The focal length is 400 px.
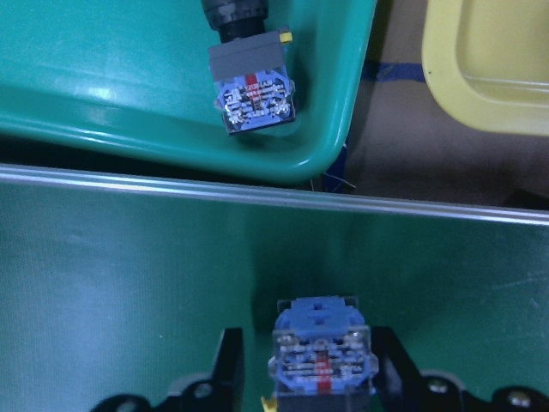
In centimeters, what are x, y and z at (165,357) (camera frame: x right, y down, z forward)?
(-4.6, 6.3, 16.5)

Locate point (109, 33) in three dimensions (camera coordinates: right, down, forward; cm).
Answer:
(-8.4, -8.6, 19.9)

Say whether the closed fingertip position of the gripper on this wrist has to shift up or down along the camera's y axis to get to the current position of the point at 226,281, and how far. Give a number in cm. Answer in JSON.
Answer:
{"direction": "up", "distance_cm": 2.8}

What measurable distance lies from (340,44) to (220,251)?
107mm

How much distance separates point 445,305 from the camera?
0.154 m

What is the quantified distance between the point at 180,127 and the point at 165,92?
2.1 centimetres

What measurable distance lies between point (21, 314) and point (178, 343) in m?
0.066

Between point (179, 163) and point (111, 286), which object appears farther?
point (179, 163)

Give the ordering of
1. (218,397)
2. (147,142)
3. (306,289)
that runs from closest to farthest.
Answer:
(218,397)
(306,289)
(147,142)

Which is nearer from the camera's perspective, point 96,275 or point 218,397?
point 218,397

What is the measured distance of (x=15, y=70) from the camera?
8.06 inches

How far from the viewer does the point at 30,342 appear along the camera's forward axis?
166 mm

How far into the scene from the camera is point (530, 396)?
0.326ft

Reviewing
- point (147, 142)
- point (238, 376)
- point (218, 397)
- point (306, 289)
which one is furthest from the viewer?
point (147, 142)

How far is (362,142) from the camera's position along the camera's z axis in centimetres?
21.0

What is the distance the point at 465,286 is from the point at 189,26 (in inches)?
6.80

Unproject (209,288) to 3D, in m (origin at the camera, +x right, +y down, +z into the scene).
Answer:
(-0.026, 0.033, 0.157)

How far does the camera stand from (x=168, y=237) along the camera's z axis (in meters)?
0.153

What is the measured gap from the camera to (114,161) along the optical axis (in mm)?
204

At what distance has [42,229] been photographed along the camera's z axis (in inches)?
6.09

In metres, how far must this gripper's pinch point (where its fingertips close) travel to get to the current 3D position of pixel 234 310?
0.033

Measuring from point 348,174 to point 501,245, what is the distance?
86 mm

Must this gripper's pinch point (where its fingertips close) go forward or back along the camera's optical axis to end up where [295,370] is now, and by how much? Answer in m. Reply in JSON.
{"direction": "back", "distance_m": 0.032}

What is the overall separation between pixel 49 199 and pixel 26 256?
26 mm

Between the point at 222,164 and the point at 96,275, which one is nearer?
the point at 96,275

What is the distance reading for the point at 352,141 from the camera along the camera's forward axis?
21.0 centimetres

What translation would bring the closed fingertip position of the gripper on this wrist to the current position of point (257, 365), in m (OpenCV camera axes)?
(-0.019, 0.008, 0.003)
